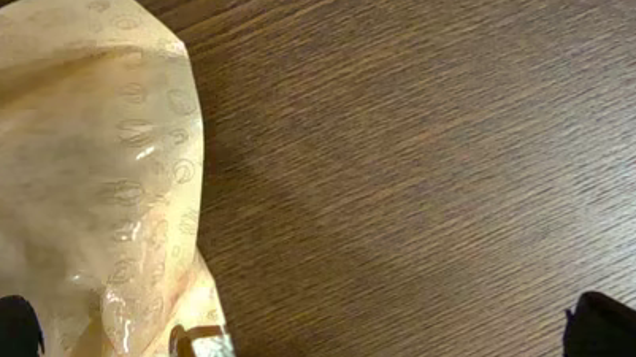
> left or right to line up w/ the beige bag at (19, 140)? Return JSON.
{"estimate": "left"}
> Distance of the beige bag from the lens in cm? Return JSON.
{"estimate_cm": 10.5}
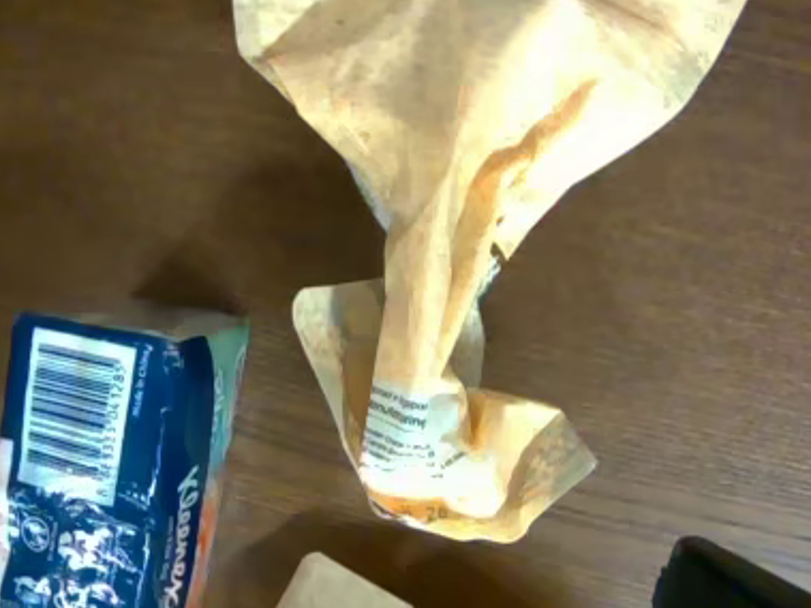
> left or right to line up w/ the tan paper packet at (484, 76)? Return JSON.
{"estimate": "right"}
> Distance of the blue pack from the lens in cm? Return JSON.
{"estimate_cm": 19.5}
